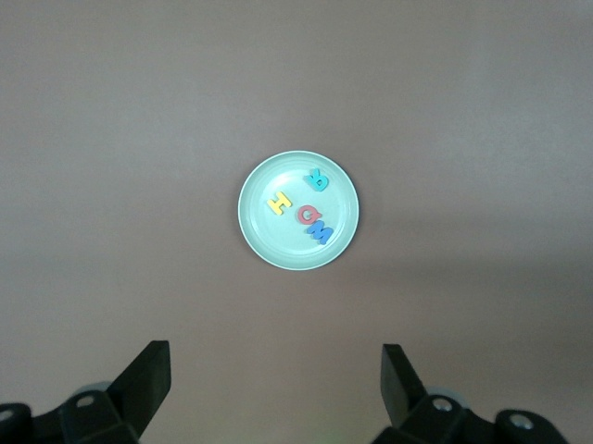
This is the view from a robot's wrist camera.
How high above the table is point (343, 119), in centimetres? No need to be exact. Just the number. 0
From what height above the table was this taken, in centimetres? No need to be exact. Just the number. 62
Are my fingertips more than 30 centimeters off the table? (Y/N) Y
